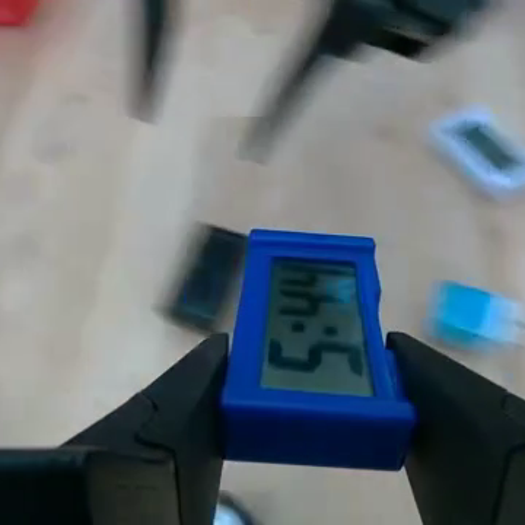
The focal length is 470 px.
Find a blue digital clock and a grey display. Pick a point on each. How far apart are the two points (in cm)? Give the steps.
Blue digital clock: pixel (317, 409), depth ≈ 7.9 cm
Grey display: pixel (312, 350), depth ≈ 9.1 cm
Gap across the image ≈ 0.8 cm
Depth gap = 9.1 − 7.9 = 1.2 cm
Distance = √(gap across the image² + depth gap²) = √(0.8² + 1.2²) = 1.4 cm
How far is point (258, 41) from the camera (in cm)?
37.1
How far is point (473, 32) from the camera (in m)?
0.365
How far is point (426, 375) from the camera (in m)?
0.083
